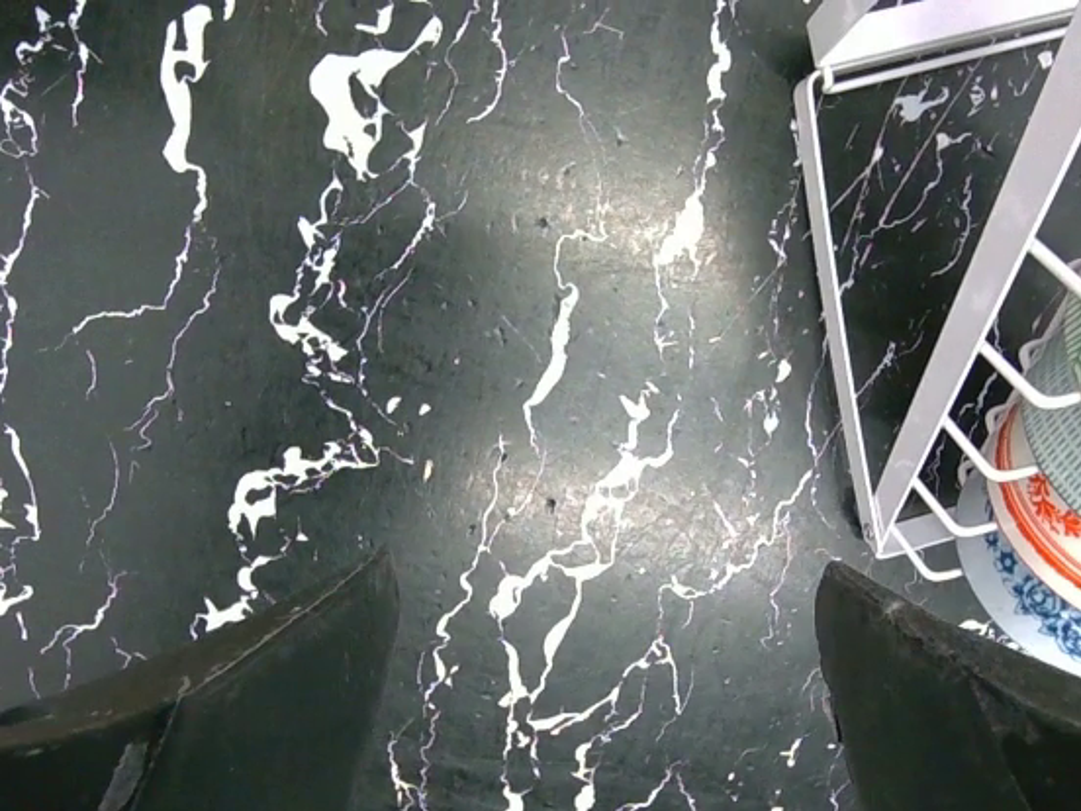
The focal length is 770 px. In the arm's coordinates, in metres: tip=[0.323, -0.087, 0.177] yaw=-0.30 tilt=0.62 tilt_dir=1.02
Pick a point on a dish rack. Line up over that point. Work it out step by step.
Dish rack: pixel (858, 44)
Spot straight below the gripper: (540, 413)
Offset right in the image ≈ 0.114 m
Offset up in the image ≈ 0.132 m
Image right, in the arm's axes = (cos(yaw), sin(yaw)) = (cos(-0.30), sin(-0.30)) = (0.955, -0.296)
Image up, in the arm's axes = (-sin(yaw), cos(yaw)) = (0.296, 0.955)
Move = offset right × image right + offset up × image up = 0.114 × (0.955, -0.296) + 0.132 × (0.296, 0.955) = (0.148, 0.092) m
New position = tip + move = (0.323, -0.087) + (0.148, 0.092) = (0.471, 0.005) m
Length of the move = √(0.148² + 0.092²) = 0.174 m
Already lined up (within 0.02 m)? 0.174 ≥ 0.02, so no
